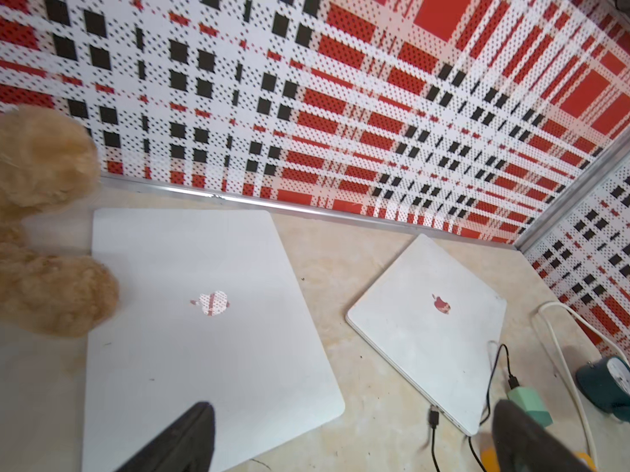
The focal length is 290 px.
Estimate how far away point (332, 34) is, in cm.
38.1
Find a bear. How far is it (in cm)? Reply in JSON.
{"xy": [12, 185], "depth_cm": 20.6}
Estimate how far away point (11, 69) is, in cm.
32.1
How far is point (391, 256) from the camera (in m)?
0.541
